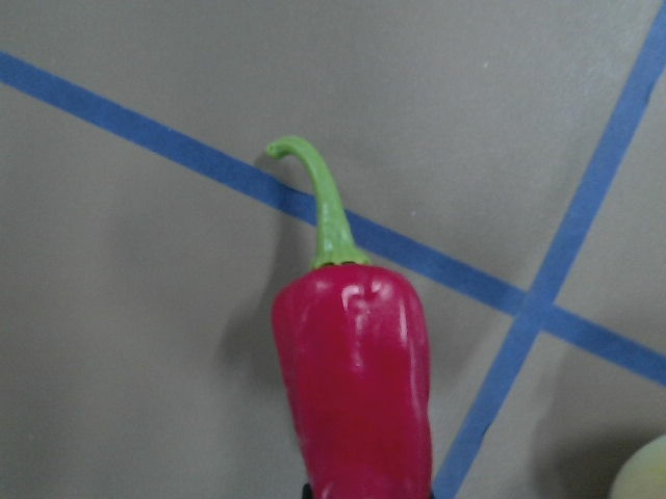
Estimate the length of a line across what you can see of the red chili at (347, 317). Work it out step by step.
Actual size ≈ 4.5 cm
Opposite edges: (272, 320), (422, 316)
Apparent size = √((422 - 272)² + (320 - 316)²) = 150 px
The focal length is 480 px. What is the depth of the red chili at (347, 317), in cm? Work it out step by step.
Distance from the camera = focal length · actual size / apparent size = 480 · 4.5 / 150 = 14.4 cm
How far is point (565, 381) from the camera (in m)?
0.209
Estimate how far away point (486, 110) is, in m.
0.203
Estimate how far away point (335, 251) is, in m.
0.150
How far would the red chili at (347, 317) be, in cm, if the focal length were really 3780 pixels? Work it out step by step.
Distance from the camera = focal length · actual size / apparent size = 3780 · 4.5 / 150 = 113.4 cm
